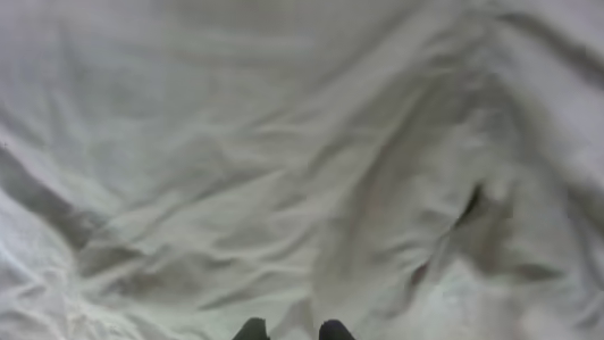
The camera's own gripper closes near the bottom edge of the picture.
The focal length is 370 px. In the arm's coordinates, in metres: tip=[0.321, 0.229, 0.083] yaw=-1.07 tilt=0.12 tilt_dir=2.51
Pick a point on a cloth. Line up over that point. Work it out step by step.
Cloth: at (220, 160)
Where the gripper would land: (314, 190)
Offset right in the image ≈ -0.043 m
Offset up in the image ≈ 0.012 m
Image right, in the arm's axes = (cos(yaw), sin(yaw)) = (cos(-1.07), sin(-1.07)) = (0.480, -0.877)
Image up, in the arm's axes = (-sin(yaw), cos(yaw)) = (0.877, 0.480)
Move = offset right × image right + offset up × image up = -0.043 × (0.480, -0.877) + 0.012 × (0.877, 0.480) = (-0.010, 0.043) m
Target = tip + move = (0.321, 0.229) + (-0.010, 0.043) = (0.311, 0.272) m
Distance to move = √((-0.010)² + 0.043²) = 0.044 m
Already lined up (within 0.02 m)? 0.044 ≥ 0.02, so no
